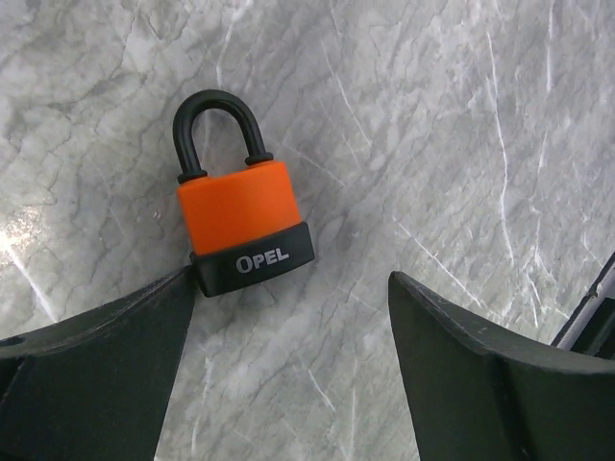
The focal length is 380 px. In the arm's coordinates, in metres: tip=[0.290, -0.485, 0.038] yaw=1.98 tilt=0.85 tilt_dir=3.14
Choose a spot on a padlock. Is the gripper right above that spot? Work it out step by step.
Padlock: at (248, 232)
Spot straight below the gripper: (291, 277)
Error right in the image: about -0.018 m
Error up in the image: about 0.019 m
Image right, in the arm's axes = (cos(yaw), sin(yaw)) = (cos(1.98), sin(1.98)) = (-0.398, 0.917)
Image up, in the arm's axes = (-sin(yaw), cos(yaw)) = (-0.917, -0.398)
Move = error right * image right + error up * image up = -0.018 * (-0.398, 0.917) + 0.019 * (-0.917, -0.398) = (-0.010, -0.024) m
Target = tip + move = (0.290, -0.485) + (-0.010, -0.024) = (0.280, -0.509) m
Distance to move = sqrt((-0.010)^2 + (-0.024)^2) = 0.026 m
Lined up (within 0.02 m)? 0.026 >= 0.02, so no
